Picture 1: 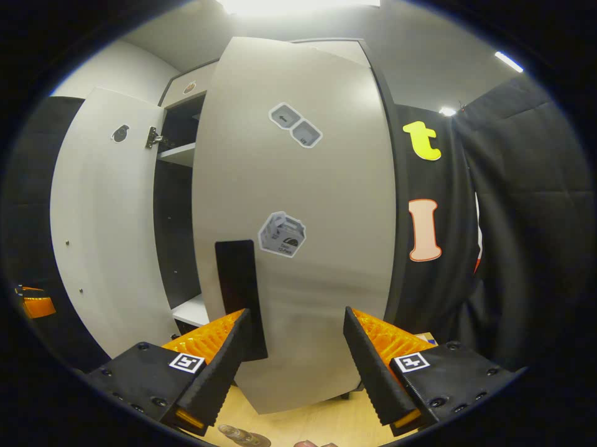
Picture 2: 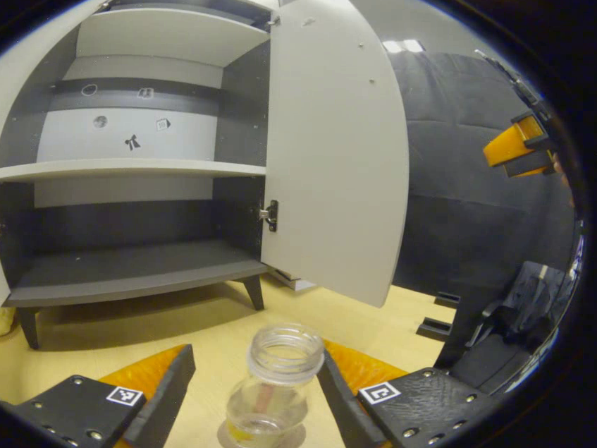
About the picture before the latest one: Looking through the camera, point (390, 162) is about twenty-five centimetres away.
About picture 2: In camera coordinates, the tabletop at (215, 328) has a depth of thirty-nine centimetres.
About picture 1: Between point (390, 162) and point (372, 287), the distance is twenty-one centimetres.
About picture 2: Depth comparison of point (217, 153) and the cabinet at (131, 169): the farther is point (217, 153).
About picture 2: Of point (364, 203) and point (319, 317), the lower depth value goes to point (364, 203).
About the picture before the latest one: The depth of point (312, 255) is twenty-seven centimetres.
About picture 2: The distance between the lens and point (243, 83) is forty-eight centimetres.
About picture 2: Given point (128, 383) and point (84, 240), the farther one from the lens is point (84, 240).
